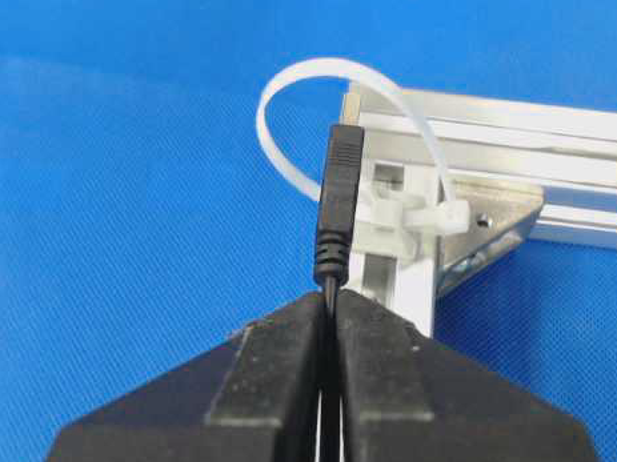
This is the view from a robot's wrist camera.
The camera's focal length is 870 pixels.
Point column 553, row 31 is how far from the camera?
The depth is 28.8 centimetres.
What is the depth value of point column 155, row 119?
It's about 27.1 centimetres away.
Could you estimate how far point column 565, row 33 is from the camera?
It's 28.7 centimetres away.
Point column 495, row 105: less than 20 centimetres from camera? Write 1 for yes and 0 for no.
0
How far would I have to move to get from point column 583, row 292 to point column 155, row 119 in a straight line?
13.8 centimetres or so.
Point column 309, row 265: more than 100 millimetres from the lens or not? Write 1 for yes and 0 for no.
1
